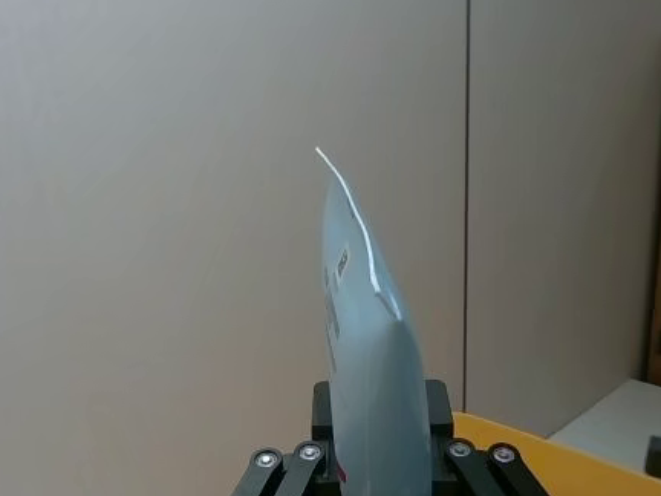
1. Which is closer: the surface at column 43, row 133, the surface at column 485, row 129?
That's the surface at column 43, row 133.
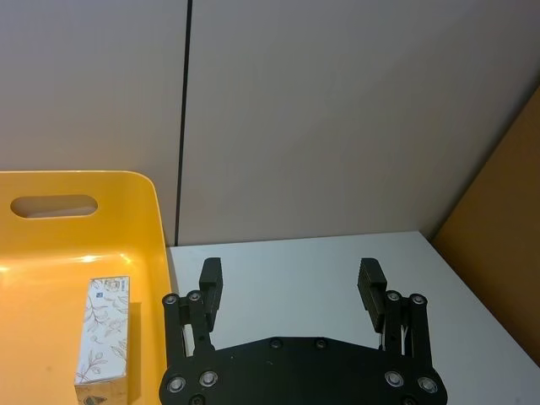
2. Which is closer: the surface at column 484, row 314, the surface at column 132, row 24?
That's the surface at column 132, row 24.
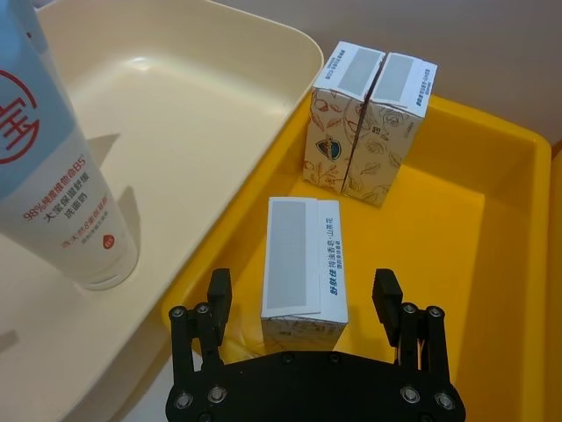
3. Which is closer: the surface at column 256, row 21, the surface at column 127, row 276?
That's the surface at column 127, row 276.
